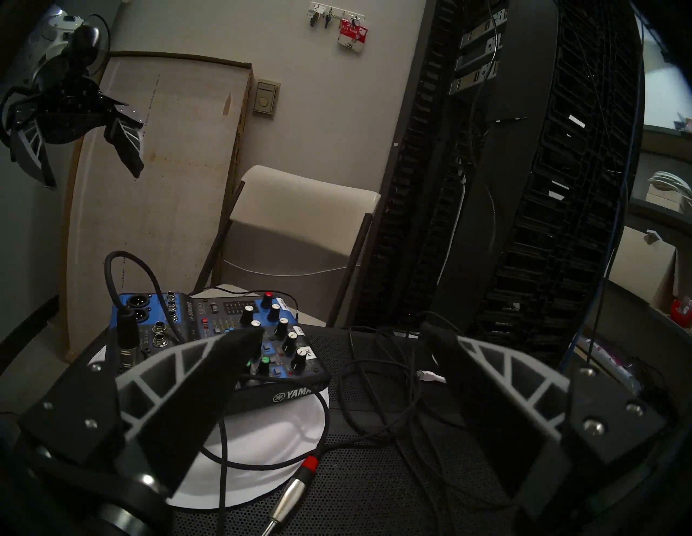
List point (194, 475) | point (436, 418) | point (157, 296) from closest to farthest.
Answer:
point (194, 475), point (157, 296), point (436, 418)

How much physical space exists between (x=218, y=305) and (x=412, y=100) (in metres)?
0.989

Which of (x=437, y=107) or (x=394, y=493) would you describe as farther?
(x=437, y=107)

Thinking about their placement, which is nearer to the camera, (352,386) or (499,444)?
(499,444)

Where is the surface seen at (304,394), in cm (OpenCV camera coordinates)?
(-3.7, 12.9, 24.9)

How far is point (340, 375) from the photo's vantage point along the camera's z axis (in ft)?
1.033

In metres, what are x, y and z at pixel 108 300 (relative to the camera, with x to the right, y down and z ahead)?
(-0.896, 0.147, 0.879)

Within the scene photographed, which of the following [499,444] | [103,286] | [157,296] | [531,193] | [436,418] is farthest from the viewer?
[103,286]

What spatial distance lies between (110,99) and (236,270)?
3.246 feet

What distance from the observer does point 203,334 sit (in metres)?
0.248

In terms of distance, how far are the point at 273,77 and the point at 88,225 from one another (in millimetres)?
899

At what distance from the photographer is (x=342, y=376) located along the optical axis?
1.040 feet

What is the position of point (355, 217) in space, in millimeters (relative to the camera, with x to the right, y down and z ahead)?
(38, -135, 785)

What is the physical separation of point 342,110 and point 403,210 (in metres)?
0.474

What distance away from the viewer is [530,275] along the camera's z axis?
0.441 m

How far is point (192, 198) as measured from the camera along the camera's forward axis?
88.5cm

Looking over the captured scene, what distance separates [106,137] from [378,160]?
100.9 centimetres

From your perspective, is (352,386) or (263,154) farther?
(263,154)

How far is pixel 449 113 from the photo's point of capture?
921 millimetres

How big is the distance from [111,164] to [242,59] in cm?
62.3

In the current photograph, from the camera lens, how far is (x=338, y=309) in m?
0.778

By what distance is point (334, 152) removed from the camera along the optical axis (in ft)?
3.501

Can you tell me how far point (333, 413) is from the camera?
0.866 ft
